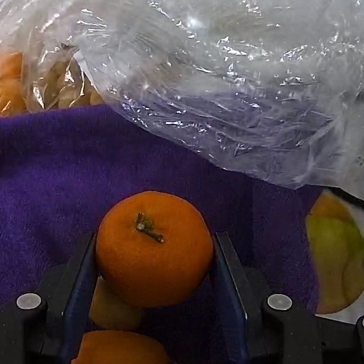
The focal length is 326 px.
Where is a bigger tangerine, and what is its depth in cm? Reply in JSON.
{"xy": [154, 255], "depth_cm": 9.8}
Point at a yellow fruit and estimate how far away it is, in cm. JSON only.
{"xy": [114, 307], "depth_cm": 11.2}
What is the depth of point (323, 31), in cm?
13.7
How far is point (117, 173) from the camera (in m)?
0.181
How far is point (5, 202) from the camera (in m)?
0.186
